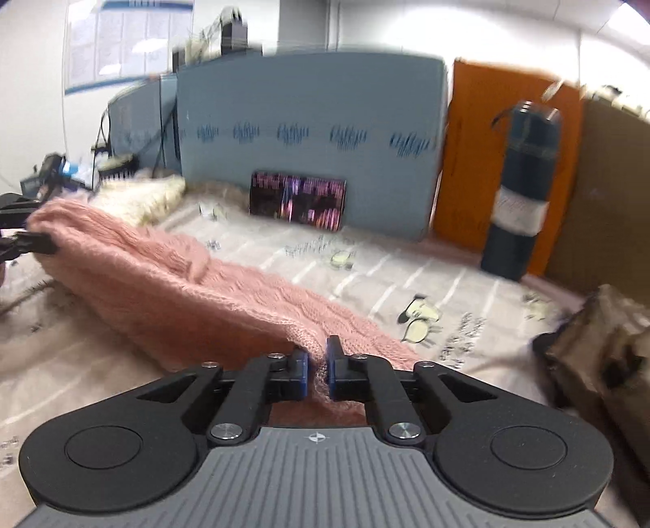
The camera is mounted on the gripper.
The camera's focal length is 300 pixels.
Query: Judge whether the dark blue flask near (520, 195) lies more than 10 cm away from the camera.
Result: Yes.
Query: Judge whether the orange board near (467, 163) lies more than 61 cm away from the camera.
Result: No.
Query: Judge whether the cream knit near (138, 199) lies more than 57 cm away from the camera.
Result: No.
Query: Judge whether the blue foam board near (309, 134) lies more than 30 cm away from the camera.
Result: Yes.
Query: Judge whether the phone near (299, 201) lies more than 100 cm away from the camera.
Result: No.
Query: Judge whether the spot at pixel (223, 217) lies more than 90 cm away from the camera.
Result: No.
